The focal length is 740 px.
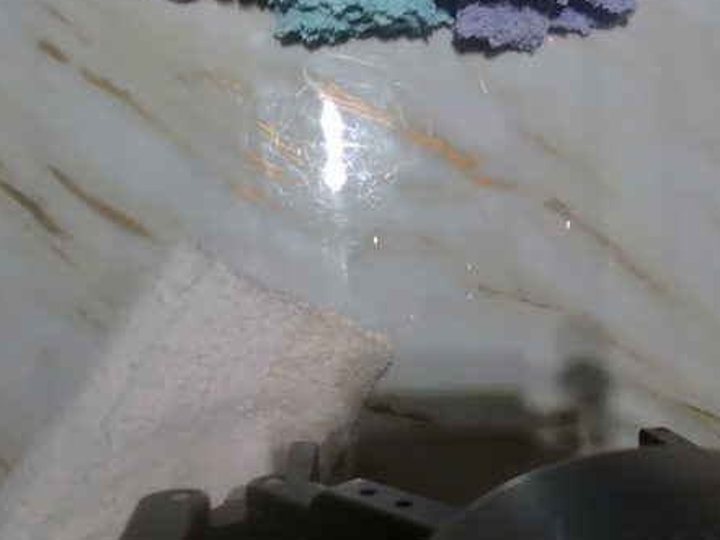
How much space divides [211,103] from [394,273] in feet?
0.471

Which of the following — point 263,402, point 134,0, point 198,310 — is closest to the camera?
point 198,310

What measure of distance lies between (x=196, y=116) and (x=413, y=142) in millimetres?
126

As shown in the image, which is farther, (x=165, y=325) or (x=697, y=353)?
(x=697, y=353)

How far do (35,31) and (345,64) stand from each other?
17.8 centimetres

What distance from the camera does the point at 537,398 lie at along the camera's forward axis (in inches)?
16.94

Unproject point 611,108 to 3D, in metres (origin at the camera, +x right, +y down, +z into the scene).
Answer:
(0.144, -0.093, 0.427)

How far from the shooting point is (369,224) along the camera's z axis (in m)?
0.427

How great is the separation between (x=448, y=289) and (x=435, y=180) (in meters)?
0.064

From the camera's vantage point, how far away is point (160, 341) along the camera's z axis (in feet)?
1.137

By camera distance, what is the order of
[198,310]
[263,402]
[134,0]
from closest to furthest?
[198,310]
[263,402]
[134,0]

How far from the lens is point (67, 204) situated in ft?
1.388

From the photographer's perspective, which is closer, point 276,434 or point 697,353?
point 276,434

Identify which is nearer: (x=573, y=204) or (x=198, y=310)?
(x=198, y=310)

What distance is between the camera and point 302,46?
1.390 ft

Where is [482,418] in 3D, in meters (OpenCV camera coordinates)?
(0.071, 0.086, 0.430)

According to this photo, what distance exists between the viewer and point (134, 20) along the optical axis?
0.422 m

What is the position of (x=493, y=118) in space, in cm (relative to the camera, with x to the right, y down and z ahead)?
(7.7, -8.7, 42.7)

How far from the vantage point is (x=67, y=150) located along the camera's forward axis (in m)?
0.423

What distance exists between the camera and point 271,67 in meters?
0.424

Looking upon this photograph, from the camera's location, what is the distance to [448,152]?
1.399ft

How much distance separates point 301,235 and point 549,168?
14.8 centimetres

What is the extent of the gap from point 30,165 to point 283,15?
16.9 centimetres
